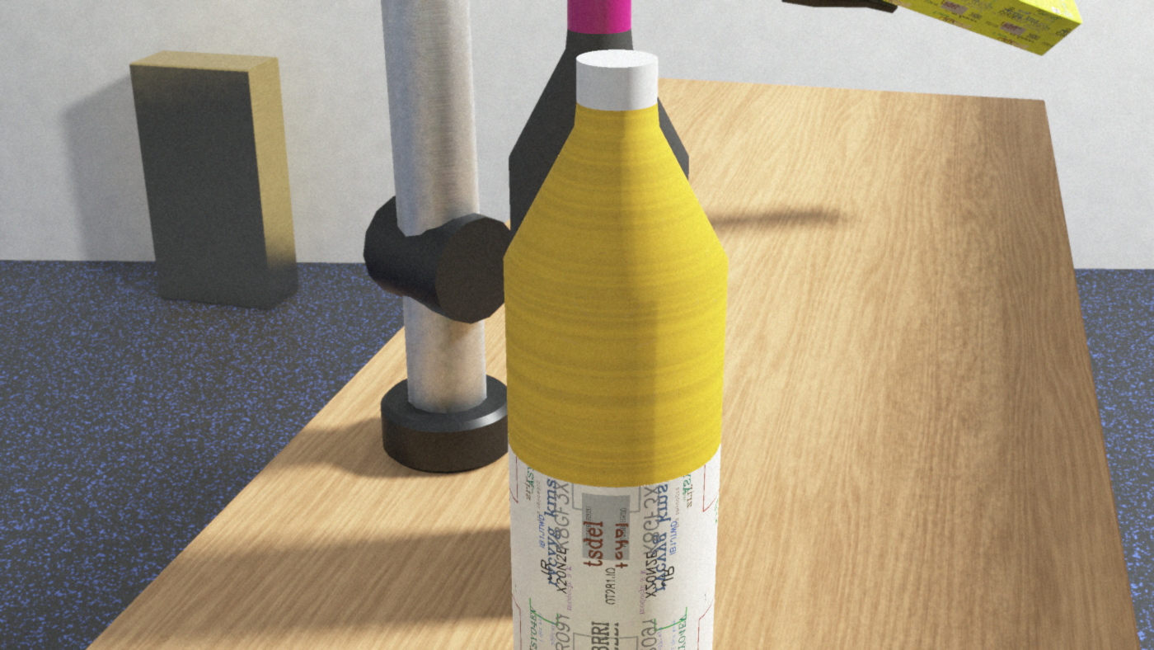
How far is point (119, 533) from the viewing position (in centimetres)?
252.9

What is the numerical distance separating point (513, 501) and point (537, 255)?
113 millimetres

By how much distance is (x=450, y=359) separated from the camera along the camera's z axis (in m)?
0.833

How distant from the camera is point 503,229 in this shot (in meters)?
0.814

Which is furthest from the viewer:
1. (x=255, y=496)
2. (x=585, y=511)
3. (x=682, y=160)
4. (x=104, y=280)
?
(x=104, y=280)

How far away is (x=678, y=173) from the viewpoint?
20.16 inches

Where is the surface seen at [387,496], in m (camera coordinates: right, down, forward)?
(-0.115, 0.104, 0.822)

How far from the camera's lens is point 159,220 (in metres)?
3.499

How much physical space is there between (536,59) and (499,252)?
2855 millimetres

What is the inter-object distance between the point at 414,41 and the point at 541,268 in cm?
29.5

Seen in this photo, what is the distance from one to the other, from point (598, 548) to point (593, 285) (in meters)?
0.110

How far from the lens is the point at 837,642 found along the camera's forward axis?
0.688 metres

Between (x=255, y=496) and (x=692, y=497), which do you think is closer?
(x=692, y=497)

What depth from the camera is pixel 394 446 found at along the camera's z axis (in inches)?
33.53

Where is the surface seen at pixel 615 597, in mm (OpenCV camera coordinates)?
(15, 109, 543)

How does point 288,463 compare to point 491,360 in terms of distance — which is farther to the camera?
point 491,360

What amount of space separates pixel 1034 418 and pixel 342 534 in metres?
0.464

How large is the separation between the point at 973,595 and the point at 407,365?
0.361 m

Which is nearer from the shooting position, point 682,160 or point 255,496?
point 682,160

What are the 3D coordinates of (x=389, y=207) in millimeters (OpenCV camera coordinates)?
(-114, -72, 831)

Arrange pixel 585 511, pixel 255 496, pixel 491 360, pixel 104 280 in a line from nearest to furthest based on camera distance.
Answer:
pixel 585 511, pixel 255 496, pixel 491 360, pixel 104 280

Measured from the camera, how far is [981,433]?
0.895 metres

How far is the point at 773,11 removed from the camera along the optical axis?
3.525 m
